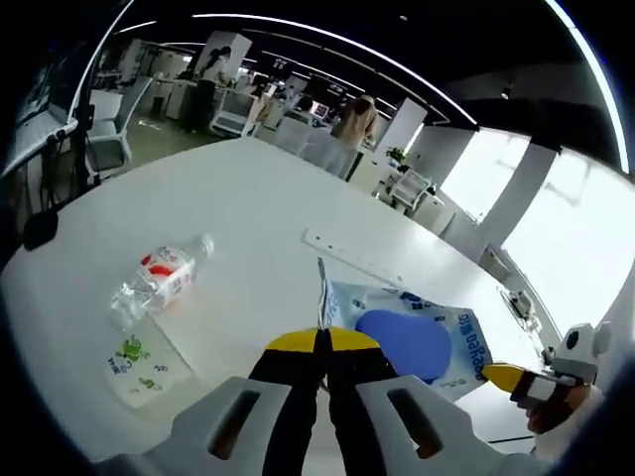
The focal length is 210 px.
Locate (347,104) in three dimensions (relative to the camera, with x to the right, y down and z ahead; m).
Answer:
(0.307, -1.674, 2.303)

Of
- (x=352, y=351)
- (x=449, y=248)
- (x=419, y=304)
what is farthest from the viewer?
(x=449, y=248)

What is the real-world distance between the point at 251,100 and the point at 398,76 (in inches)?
155.22

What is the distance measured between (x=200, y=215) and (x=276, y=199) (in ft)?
0.698

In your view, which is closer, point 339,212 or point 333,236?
point 333,236

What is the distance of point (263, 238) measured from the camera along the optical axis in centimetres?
38.0

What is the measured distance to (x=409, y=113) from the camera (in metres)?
4.609

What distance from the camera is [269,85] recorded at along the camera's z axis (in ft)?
8.494

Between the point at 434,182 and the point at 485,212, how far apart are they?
185.4 cm

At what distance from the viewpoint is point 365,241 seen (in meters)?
0.569

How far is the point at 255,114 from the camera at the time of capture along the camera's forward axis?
2114 mm

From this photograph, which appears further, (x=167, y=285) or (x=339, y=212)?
(x=339, y=212)

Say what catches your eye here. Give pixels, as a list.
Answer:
- office chair [99,149]

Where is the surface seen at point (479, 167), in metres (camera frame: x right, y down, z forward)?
(2.828, -1.239, 2.885)

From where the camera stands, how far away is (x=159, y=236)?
256 mm

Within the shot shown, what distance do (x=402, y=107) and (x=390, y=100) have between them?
608 millimetres

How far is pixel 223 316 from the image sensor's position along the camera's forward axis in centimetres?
22.5

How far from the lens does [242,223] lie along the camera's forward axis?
1.258 ft
